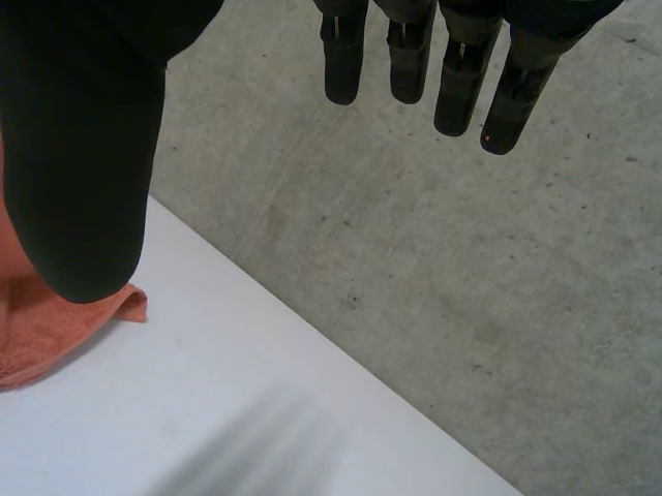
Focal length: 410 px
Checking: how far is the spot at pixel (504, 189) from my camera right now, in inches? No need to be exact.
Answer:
22 inches
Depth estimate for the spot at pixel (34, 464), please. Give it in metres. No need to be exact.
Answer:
0.25 metres
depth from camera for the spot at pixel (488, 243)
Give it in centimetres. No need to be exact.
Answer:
57 centimetres
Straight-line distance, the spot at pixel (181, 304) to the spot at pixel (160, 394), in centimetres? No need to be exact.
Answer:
16 centimetres
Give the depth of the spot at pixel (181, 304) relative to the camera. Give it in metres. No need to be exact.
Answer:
0.49 metres
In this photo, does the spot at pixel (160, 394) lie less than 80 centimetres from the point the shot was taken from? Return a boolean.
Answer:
true
